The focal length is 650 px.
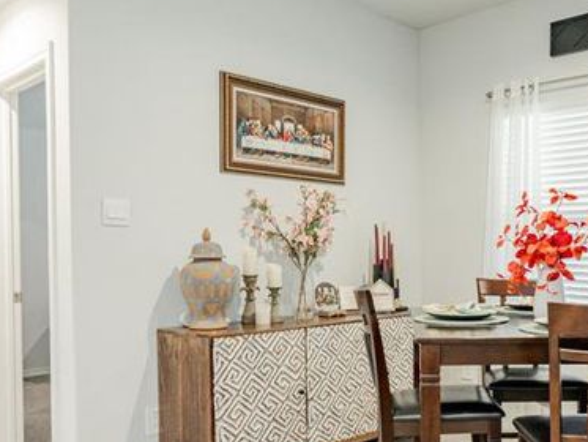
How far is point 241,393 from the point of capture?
3.01m

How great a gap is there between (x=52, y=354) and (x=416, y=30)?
10.5ft

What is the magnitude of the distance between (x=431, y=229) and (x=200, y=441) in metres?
2.30

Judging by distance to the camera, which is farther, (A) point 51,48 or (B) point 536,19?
(B) point 536,19

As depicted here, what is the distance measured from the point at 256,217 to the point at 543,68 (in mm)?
1984

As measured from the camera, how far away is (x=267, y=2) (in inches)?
152

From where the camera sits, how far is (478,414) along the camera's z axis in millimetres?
2054

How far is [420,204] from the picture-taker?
4643mm

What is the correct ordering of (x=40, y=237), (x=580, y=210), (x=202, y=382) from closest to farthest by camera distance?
(x=202, y=382) → (x=580, y=210) → (x=40, y=237)

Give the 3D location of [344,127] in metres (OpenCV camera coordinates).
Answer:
(0.35, -0.59, 4.19)

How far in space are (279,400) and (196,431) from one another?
405mm

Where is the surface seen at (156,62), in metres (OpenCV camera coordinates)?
(-0.63, -0.76, 3.41)

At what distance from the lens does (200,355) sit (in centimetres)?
299

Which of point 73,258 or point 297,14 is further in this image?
point 297,14

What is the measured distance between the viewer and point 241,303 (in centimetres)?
361

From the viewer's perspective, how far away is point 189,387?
3059 millimetres

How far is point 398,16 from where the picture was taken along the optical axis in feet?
14.8

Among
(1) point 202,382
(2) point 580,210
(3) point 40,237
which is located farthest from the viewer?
(3) point 40,237

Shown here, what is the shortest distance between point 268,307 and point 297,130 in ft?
3.70

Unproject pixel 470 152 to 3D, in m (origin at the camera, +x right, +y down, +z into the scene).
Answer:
(1.22, -0.47, 4.34)

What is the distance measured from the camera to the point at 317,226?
3862 mm

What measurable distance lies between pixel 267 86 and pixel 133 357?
163cm

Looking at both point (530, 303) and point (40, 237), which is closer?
point (530, 303)
